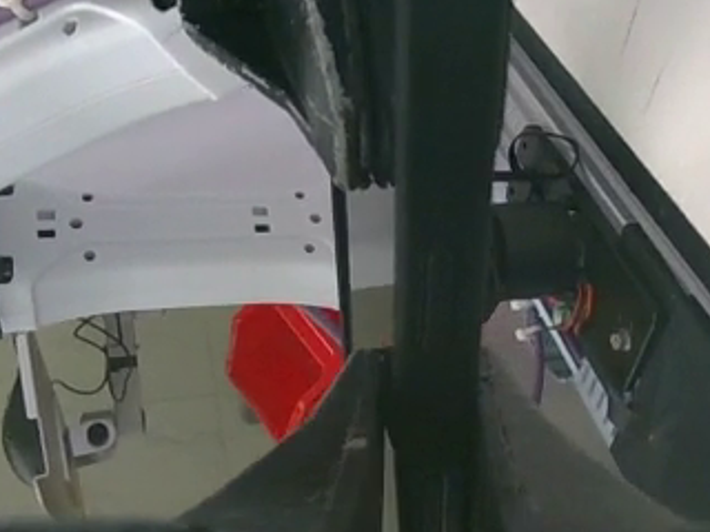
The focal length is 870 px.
Check: the spot at pixel (640,462) nearer than 100 centimetres to camera? Answer: Yes
Check: the spot at pixel (418,233) nearer than 6.3 centimetres to camera? Answer: No
Check: the spot at pixel (653,16) nearer than 110 centimetres to camera? Answer: Yes
Check: the spot at pixel (107,105) nearer than 20 centimetres to camera? Answer: No
Check: the spot at pixel (518,191) nearer than 110 centimetres to camera? Answer: Yes
Check: the spot at pixel (132,27) nearer than 20 centimetres to camera? Answer: No
Report the depth value at the spot at pixel (85,240). I need it in cm. Answer: 43.0 centimetres
From the spot at pixel (132,27), how far is the spot at pixel (518,191)? I need it in cm. Answer: 36.2 centimetres
